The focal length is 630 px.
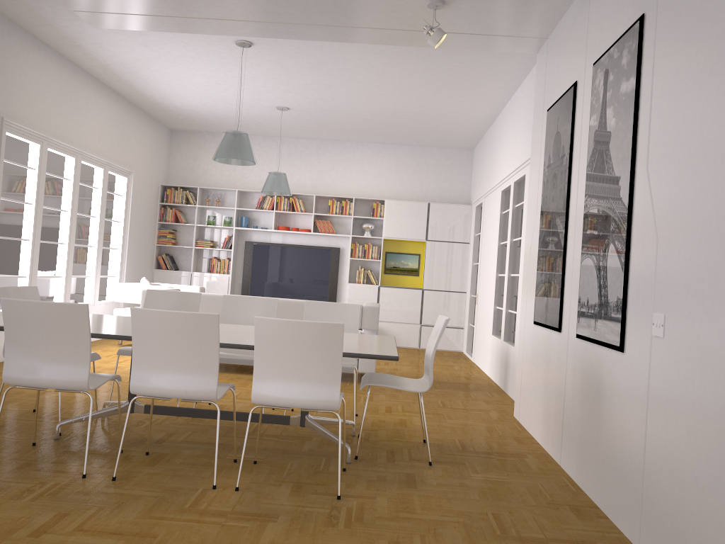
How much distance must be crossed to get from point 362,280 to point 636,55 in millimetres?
7627

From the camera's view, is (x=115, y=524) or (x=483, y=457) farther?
(x=483, y=457)

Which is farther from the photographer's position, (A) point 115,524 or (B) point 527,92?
(B) point 527,92

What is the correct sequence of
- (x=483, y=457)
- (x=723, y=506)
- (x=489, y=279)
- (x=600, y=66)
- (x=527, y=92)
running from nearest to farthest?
(x=723, y=506)
(x=600, y=66)
(x=483, y=457)
(x=527, y=92)
(x=489, y=279)

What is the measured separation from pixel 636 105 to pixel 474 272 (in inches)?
274

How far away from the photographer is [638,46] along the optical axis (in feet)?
10.9

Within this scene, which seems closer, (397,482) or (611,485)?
(611,485)

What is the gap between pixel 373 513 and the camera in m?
3.14

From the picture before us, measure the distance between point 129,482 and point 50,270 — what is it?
5010 millimetres

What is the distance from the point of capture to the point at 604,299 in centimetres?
354

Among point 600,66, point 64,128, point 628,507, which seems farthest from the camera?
point 64,128

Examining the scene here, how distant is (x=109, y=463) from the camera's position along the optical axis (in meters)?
3.60

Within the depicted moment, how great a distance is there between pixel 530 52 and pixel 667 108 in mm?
3064

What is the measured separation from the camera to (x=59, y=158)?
7540mm

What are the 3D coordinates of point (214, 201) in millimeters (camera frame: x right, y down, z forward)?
(-2596, -1007, 11037)

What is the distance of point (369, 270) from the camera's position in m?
10.7

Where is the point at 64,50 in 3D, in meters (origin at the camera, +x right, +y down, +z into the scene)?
(-3.42, -2.39, 7.20)

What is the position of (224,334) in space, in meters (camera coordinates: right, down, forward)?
(-0.92, 0.50, 4.15)

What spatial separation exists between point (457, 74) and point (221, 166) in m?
5.44

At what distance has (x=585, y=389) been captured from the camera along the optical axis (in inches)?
150

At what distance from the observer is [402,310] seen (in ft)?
34.7

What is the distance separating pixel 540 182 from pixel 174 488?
12.2 ft

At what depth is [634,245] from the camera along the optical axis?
3214 millimetres
